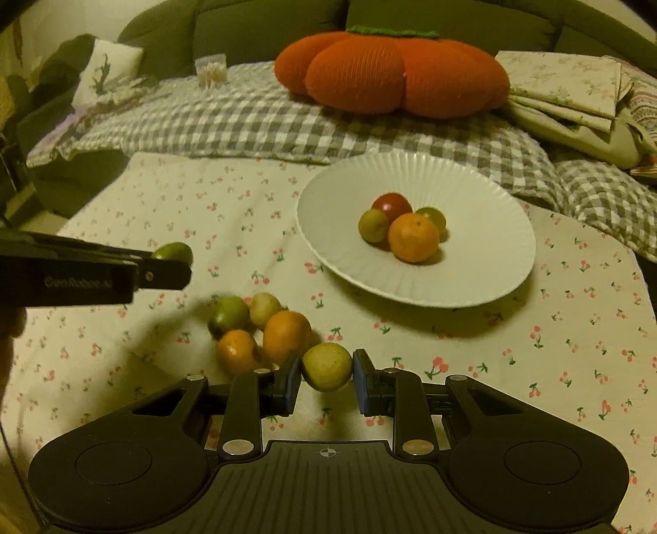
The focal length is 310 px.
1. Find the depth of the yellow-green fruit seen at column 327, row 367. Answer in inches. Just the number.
5
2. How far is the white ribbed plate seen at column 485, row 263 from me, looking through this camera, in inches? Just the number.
9
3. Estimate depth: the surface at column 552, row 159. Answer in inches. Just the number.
16
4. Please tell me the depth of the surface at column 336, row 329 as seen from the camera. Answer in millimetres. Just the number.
221
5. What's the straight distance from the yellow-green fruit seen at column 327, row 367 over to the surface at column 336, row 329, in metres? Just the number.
0.09
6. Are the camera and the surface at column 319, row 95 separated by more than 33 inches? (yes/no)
No.
